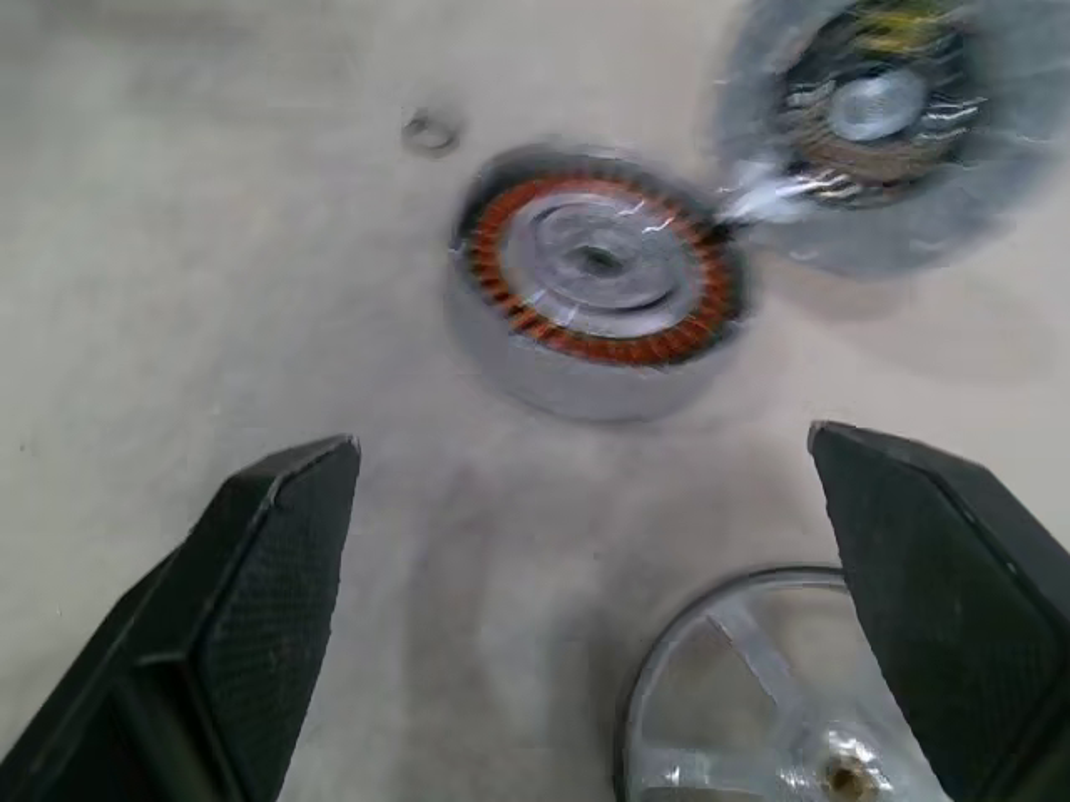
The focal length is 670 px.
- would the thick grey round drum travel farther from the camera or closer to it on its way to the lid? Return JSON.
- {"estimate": "closer"}
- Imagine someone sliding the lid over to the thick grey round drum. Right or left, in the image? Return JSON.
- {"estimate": "left"}
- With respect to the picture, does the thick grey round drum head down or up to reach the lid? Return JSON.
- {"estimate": "down"}
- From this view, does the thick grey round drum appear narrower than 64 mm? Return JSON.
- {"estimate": false}
